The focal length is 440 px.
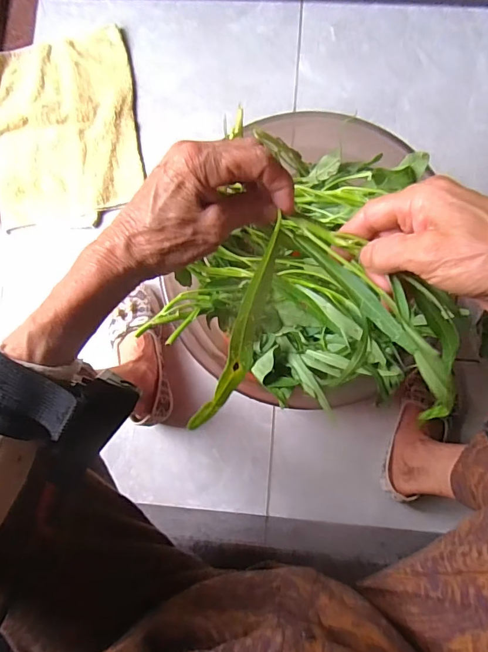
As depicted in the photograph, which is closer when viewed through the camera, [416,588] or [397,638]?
[397,638]

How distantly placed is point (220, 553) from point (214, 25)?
33.00 inches

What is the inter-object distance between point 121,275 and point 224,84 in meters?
0.648

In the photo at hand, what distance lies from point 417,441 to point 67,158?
0.711 m

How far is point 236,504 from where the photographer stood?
685 mm

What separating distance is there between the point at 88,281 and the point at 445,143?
699 mm

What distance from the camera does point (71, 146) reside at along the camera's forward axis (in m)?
0.750

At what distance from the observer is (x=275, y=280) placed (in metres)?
0.492

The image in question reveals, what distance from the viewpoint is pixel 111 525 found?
0.361 m

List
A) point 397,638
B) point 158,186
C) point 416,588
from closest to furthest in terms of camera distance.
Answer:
point 158,186 → point 397,638 → point 416,588

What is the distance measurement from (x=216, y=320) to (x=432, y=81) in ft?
1.924

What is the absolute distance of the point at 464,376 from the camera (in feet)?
2.232

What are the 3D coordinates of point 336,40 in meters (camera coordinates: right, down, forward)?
(0.160, -0.490, 0.753)

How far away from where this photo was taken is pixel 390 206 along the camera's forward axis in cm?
25.0

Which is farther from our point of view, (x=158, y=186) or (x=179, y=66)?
(x=179, y=66)

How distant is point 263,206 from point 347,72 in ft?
1.998

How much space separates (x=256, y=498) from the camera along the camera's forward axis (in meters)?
0.684

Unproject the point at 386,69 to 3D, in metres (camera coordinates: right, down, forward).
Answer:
(0.240, -0.434, 0.740)

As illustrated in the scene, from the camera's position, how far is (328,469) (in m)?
0.690

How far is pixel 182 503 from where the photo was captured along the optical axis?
0.686m

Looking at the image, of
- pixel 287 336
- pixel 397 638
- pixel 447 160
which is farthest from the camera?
pixel 447 160

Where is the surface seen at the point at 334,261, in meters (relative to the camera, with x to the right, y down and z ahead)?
(0.057, -0.041, 0.277)

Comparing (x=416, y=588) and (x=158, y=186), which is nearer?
(x=158, y=186)
